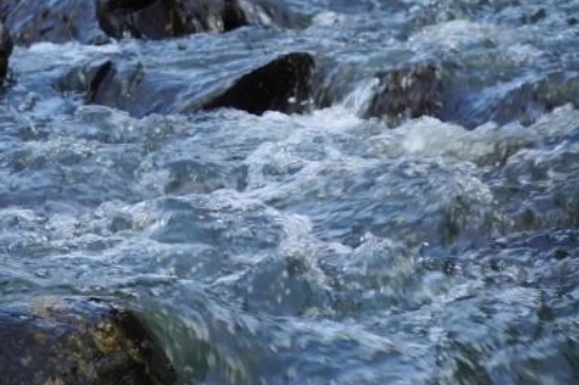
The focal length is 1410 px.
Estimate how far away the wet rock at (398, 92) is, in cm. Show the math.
Opposite edges: (367, 104), (442, 104)
Real span ≈ 34.5 cm
Apparent span = 442 − 367 = 75 px
Depth = focal length × real span ÷ apparent span = 1410 × 34.5 ÷ 75 = 648.6 cm
